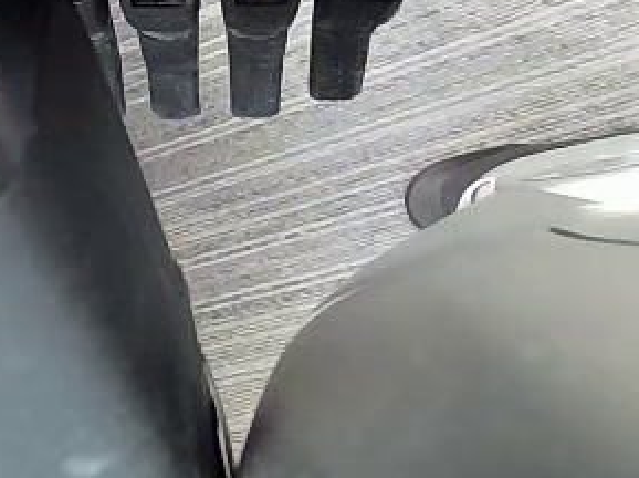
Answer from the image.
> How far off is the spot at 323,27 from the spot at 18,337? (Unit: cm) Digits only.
10.8
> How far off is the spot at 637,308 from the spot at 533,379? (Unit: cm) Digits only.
2.3
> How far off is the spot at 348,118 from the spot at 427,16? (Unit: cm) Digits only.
11.1
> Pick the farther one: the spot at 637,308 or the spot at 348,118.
spot at 348,118
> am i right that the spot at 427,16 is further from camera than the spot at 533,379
yep
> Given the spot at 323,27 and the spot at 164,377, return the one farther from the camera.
spot at 323,27
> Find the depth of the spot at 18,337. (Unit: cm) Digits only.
6.1
